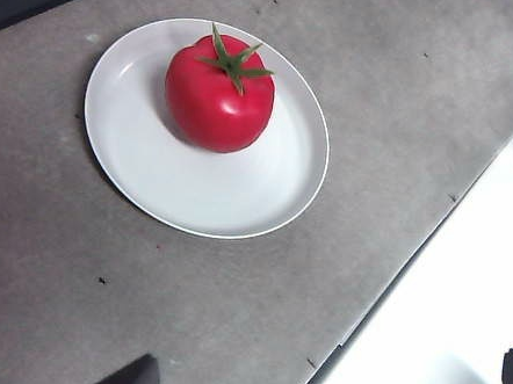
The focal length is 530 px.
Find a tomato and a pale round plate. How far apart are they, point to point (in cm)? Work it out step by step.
Tomato: at (219, 88), depth ≈ 36.3 cm
Pale round plate: at (250, 192), depth ≈ 41.8 cm
Offset across the image ≈ 6.7 cm
Depth offset = 41.8 - 36.3 = 5.5 cm
Straight-line distance = √(offset across the image² + depth offset²) = √(6.7² + 5.5²) = 8.7 cm
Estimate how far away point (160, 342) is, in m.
0.36
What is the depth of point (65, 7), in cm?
40.2
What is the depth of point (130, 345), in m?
0.35
